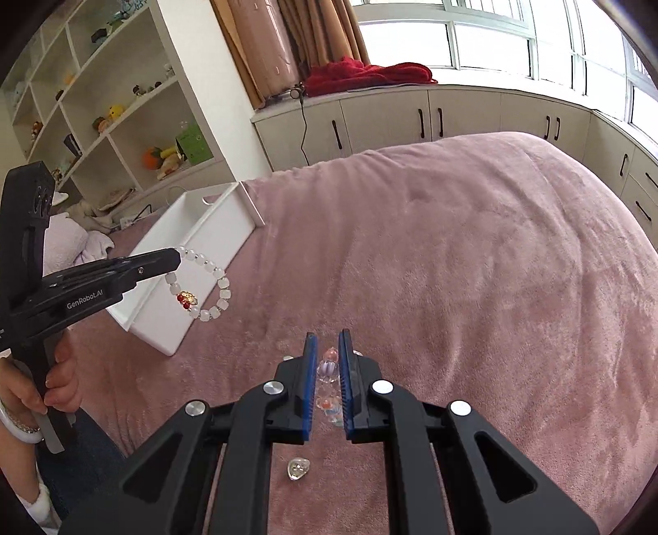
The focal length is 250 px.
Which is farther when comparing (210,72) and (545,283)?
(210,72)

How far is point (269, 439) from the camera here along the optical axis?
6.3cm

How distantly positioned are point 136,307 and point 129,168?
28.55 inches

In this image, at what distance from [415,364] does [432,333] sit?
0.120ft

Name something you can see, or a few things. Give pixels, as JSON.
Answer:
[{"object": "white beaded bracelet", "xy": [201, 284]}]

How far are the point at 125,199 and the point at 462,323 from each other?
1.202 metres

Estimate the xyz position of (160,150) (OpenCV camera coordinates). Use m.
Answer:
(-0.611, -0.445, 0.682)

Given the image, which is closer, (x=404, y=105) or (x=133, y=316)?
(x=133, y=316)

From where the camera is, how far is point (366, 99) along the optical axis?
2.583 feet

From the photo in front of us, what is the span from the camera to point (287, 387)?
8.2cm

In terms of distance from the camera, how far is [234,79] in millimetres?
704

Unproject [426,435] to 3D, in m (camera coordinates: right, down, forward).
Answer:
(0.027, 0.044, 0.055)

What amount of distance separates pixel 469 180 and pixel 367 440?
0.426m

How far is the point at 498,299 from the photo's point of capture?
0.233 metres

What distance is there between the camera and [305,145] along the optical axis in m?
0.940

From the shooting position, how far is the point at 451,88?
27.66 inches

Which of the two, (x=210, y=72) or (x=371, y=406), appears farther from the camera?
(x=210, y=72)

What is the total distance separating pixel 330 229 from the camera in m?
0.377
